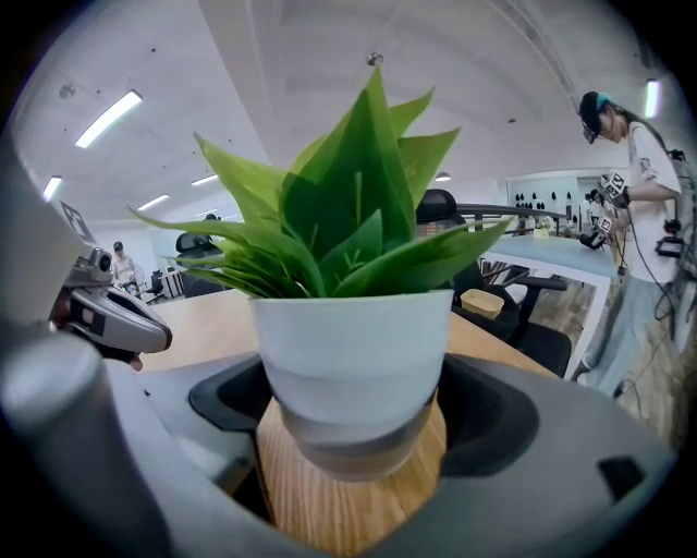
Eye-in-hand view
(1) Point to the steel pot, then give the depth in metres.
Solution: I don't see a steel pot.
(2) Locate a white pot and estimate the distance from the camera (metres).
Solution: (355, 372), 0.04 m
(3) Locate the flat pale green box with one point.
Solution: This photo doesn't show any flat pale green box.
